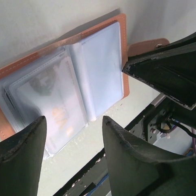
Under 5 cm from my fingertips to the credit cards at pixel (x=58, y=107)?
Answer:
yes
